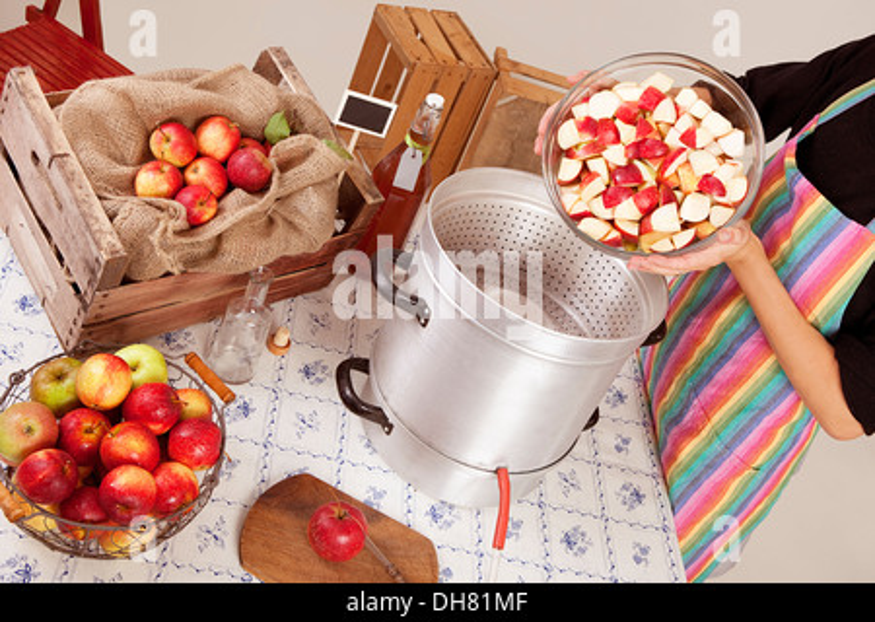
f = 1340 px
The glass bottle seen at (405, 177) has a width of 0.3 ft.
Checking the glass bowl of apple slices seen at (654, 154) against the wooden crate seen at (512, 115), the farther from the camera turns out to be the wooden crate.
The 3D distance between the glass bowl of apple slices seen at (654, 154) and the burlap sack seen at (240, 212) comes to 1.7 ft.
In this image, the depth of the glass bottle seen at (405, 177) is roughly 6.2 ft.
